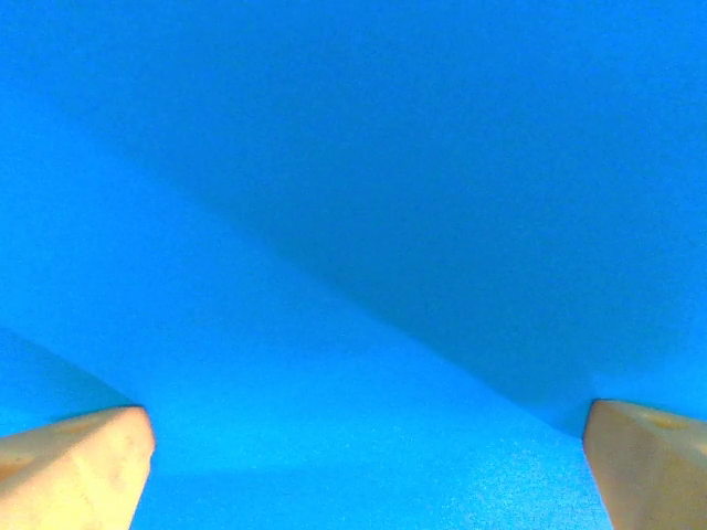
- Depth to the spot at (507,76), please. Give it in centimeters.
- About 6.4 cm.
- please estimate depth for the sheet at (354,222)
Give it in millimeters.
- About 74 mm.
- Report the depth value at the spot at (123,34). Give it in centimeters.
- About 6.2 cm.
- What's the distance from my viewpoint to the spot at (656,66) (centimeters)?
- About 6.3 cm.
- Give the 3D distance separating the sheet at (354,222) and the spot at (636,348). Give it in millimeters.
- About 60 mm.
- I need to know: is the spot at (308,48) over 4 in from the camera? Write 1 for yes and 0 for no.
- 0
